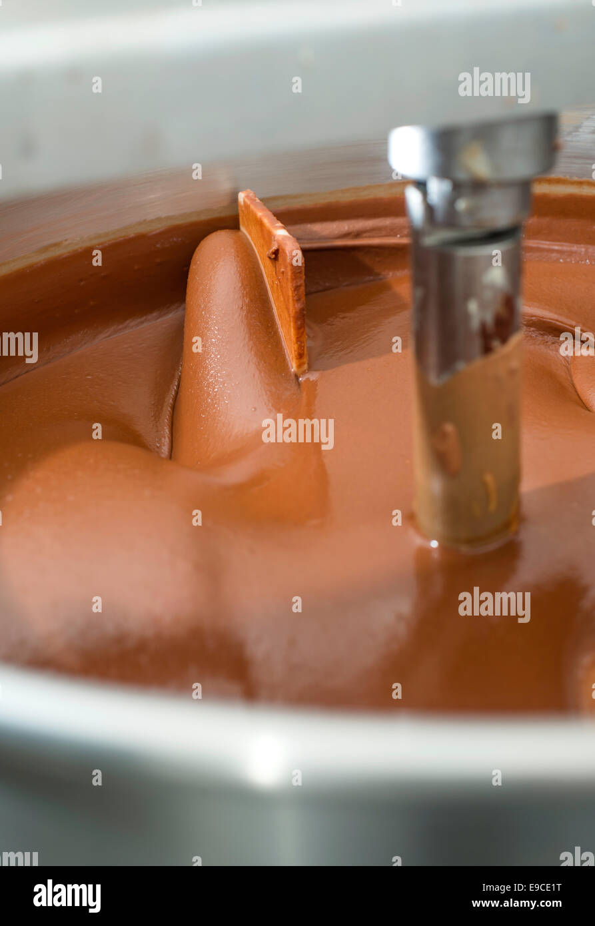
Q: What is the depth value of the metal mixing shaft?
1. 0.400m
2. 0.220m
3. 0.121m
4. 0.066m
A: 1. 0.400m
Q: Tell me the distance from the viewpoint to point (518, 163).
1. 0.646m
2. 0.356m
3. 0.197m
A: 2. 0.356m
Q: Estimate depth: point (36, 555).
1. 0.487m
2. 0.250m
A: 1. 0.487m
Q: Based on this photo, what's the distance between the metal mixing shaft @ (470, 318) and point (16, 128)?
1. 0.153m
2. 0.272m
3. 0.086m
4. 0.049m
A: 1. 0.153m
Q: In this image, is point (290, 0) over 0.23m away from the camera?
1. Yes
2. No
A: 1. Yes
